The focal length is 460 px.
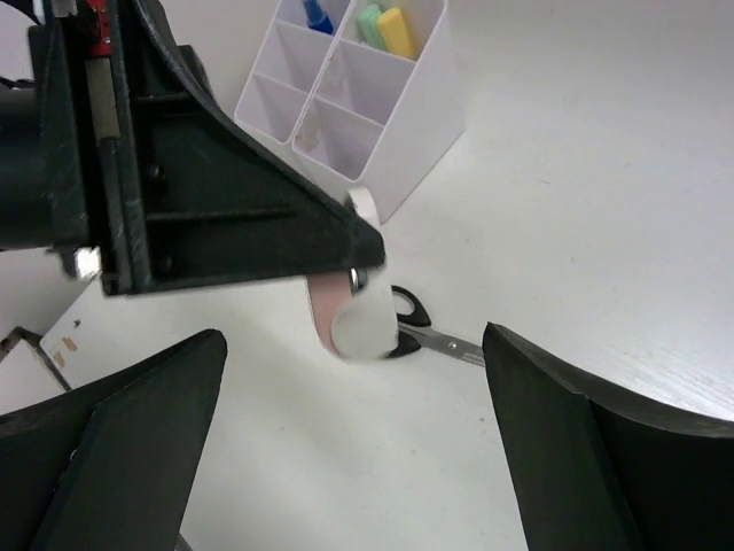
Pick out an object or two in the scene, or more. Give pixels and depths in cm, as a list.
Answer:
- organizer box (390, 161): 39.3 cm

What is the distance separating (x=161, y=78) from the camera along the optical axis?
0.147 meters

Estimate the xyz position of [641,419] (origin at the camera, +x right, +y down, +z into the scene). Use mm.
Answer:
(44, 23, 72)

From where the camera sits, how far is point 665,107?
0.398m

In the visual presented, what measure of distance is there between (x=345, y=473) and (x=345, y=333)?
0.212 metres

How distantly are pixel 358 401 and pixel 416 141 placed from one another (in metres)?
0.231

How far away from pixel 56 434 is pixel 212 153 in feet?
0.336

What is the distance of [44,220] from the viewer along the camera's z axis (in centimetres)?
14.8

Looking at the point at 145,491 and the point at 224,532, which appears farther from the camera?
the point at 224,532

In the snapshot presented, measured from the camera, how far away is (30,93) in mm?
148

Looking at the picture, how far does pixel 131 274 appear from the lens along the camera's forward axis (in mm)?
141

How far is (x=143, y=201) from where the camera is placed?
0.140 m

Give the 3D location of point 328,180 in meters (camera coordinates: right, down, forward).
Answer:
(-0.038, -0.091, 0.422)

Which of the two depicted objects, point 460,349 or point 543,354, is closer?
point 543,354

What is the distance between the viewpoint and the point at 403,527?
1.040ft

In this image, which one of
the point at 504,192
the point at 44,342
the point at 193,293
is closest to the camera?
the point at 504,192

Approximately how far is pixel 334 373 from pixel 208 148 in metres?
0.269

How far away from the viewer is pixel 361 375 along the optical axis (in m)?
0.377
